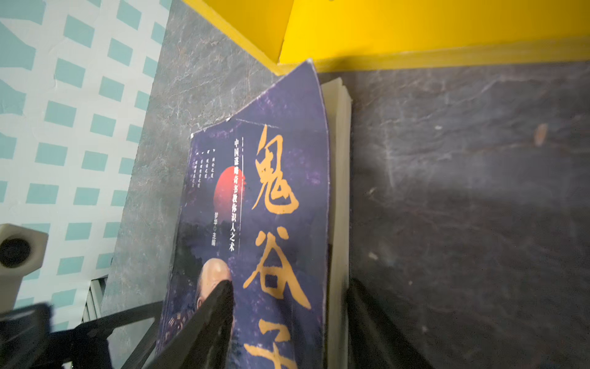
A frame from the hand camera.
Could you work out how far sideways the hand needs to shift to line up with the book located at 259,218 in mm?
Maybe 16 mm to the left.
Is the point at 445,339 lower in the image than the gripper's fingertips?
Yes.
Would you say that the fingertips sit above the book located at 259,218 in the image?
No.
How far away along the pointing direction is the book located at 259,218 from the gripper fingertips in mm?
Around 31 mm to go.
